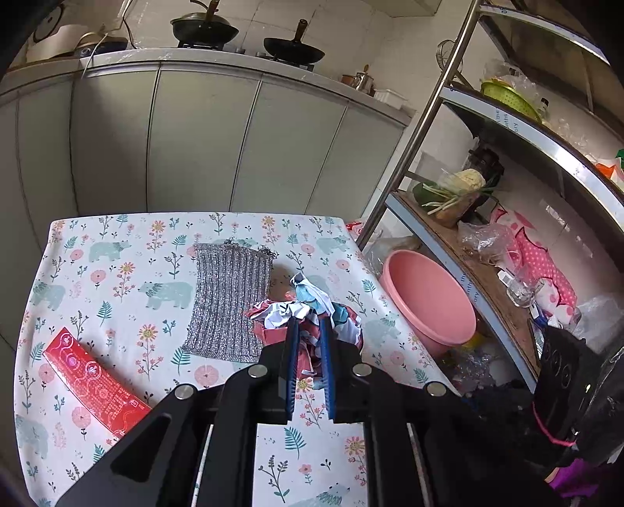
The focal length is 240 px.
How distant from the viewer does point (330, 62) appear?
43.25 inches

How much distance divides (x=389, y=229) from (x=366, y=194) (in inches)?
9.79

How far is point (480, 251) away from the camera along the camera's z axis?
1.606 ft

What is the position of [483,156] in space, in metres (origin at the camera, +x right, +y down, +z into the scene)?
(0.589, -0.369, 0.596)

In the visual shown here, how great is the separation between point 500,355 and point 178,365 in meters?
0.908

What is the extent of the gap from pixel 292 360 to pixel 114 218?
34.0cm

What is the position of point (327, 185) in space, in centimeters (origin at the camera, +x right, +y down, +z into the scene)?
(8.8, -40.0, 116.0)

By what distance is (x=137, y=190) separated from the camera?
78.5 centimetres

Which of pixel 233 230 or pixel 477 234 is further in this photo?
pixel 477 234

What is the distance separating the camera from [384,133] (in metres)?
1.030

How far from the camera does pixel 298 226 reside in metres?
0.404

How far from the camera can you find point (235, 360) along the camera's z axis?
21.1 centimetres

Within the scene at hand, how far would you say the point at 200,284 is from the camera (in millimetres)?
240

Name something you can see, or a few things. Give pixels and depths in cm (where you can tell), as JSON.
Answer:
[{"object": "grey knitted cloth", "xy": [230, 300], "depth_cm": 24.3}, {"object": "floral tablecloth", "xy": [117, 281], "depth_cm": 21.2}, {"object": "red box", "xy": [94, 380]}, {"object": "metal shelf rack", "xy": [442, 255], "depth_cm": 54.7}]

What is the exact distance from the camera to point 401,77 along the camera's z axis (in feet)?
3.238

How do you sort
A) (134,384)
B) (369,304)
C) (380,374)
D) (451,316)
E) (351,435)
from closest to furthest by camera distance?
(380,374) → (134,384) → (351,435) → (369,304) → (451,316)

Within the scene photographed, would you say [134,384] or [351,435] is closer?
[134,384]

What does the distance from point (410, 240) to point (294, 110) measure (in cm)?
67.5
